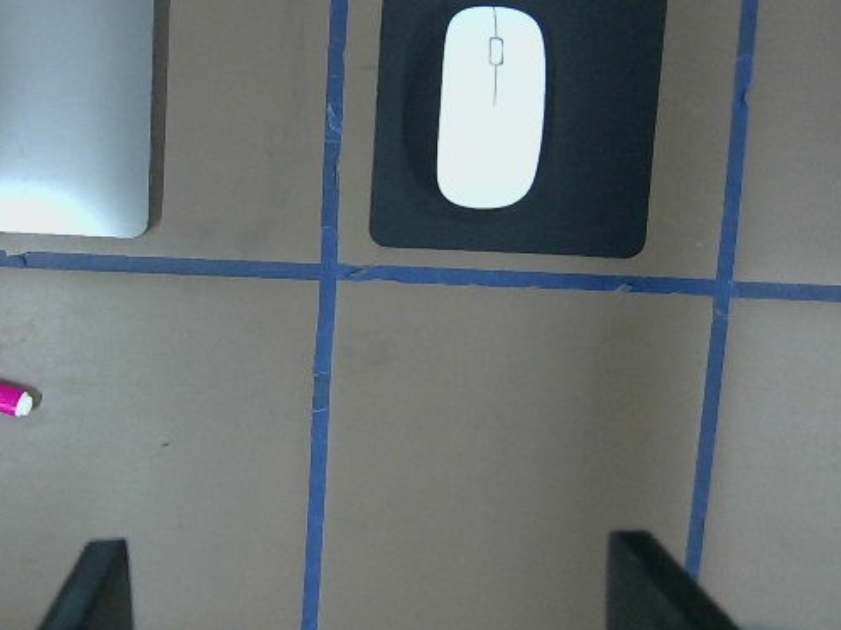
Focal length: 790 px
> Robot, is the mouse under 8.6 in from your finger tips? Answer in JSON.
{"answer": false}
